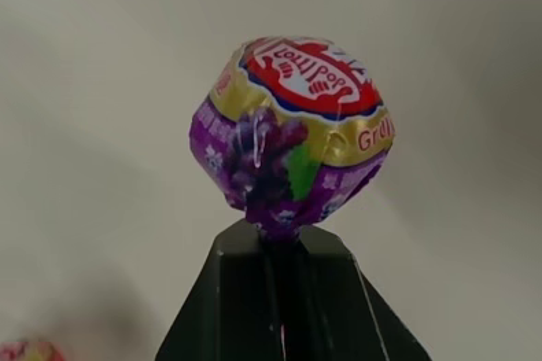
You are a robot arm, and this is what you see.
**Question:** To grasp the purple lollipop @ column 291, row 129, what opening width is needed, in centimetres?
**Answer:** 2.7 cm

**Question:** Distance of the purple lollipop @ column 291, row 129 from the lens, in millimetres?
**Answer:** 74 mm

